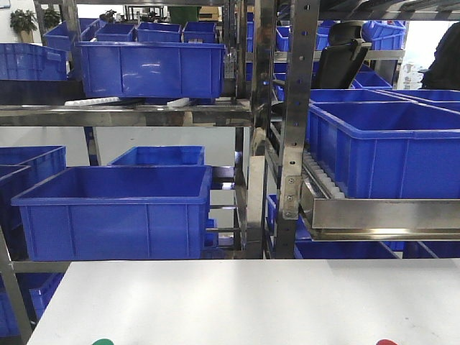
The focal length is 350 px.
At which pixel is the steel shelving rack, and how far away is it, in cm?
(323, 218), 77.2 cm
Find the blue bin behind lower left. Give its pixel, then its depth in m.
(156, 154), 1.616 m
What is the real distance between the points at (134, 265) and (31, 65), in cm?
81.1
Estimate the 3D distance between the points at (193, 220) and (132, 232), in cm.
16.0
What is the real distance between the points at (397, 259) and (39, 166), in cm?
125.9
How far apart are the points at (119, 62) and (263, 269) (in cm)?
79.5
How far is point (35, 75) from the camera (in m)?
1.20
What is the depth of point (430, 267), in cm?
82.1
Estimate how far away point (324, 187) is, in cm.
93.7
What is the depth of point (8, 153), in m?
1.61
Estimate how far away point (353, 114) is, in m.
1.17
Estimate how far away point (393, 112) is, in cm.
116.2
